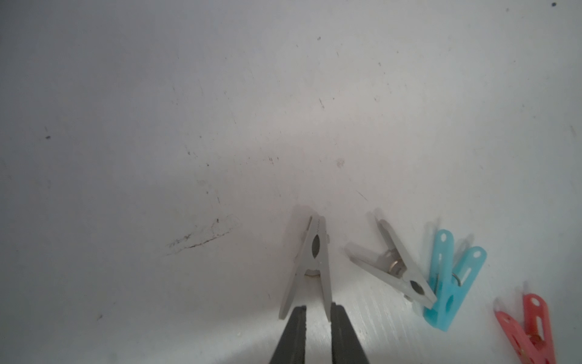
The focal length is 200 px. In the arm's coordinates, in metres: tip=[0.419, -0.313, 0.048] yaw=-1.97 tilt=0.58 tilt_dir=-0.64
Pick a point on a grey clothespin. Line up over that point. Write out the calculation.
Grey clothespin: pixel (312, 262)
Spot straight below the gripper: (300, 288)
Error right in the image ~ 0.007 m
Error up in the image ~ 0.014 m
Image right, in the arm's axes = (cos(yaw), sin(yaw)) = (cos(-1.97), sin(-1.97)) = (-0.389, -0.921)
Image up, in the arm's axes = (-sin(yaw), cos(yaw)) = (0.921, -0.389)
Move = error right * image right + error up * image up = 0.007 * (-0.389, -0.921) + 0.014 * (0.921, -0.389) = (0.010, -0.012) m
Goal = tip + move = (0.419, -0.313) + (0.010, -0.012) = (0.429, -0.325) m
Distance to move = sqrt(0.010**2 + (-0.012)**2) = 0.016 m
Lined up to begin with (within 0.02 m)? 0.016 < 0.02, so yes
